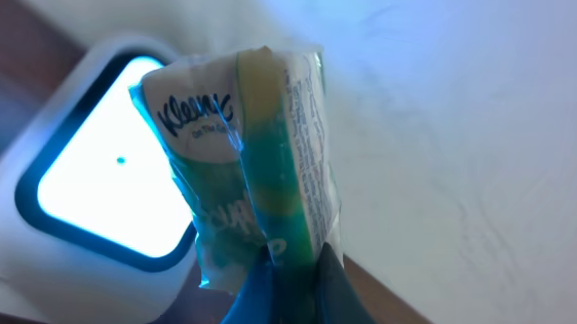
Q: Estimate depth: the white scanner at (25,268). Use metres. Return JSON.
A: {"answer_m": 0.119}
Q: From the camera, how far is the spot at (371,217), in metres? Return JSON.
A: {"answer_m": 0.322}
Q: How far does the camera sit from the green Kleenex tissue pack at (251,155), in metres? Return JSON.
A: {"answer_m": 0.072}
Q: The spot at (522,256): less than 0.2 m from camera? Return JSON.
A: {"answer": false}
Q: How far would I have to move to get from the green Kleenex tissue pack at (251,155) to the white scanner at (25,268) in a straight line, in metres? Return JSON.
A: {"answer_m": 0.105}
